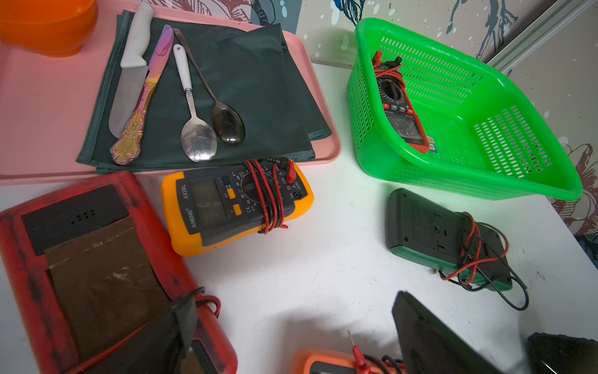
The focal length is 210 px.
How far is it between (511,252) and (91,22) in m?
0.657

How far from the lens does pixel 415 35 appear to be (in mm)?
356

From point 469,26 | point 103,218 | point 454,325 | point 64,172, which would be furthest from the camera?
point 469,26

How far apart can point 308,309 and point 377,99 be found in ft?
0.756

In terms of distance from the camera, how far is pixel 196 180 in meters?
0.193

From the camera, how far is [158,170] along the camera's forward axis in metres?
0.216

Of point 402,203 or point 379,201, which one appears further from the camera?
point 379,201

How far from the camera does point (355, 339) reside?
216mm

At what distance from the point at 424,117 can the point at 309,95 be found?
259 millimetres

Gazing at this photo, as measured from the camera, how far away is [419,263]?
266 millimetres

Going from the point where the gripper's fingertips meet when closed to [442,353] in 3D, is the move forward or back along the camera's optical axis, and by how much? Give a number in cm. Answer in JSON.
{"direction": "back", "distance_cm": 3.0}

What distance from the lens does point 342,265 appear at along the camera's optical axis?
0.807 ft

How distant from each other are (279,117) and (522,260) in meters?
0.456

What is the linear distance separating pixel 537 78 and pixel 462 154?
0.326 meters

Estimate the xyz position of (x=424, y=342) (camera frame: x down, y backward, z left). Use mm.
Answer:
(53, -75, -46)

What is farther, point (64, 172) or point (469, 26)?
point (469, 26)

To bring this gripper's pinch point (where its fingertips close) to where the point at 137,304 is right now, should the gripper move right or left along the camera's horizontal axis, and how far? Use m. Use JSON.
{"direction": "left", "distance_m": 0.109}

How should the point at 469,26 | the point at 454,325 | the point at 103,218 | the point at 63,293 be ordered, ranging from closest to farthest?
the point at 63,293, the point at 103,218, the point at 454,325, the point at 469,26

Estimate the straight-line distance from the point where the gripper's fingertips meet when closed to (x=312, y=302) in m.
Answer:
0.141

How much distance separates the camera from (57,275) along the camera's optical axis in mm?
137

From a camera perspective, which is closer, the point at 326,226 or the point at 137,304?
the point at 137,304

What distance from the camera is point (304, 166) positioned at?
0.949 feet

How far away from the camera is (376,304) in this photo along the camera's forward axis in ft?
0.784

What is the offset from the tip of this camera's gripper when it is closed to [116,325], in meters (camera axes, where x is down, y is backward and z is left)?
(0.036, -0.040, 0.116)

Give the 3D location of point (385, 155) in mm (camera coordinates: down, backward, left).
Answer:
(-31, -260, -112)

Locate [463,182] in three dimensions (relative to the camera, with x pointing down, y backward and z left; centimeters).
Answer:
(-0.1, -29.2, -23.5)
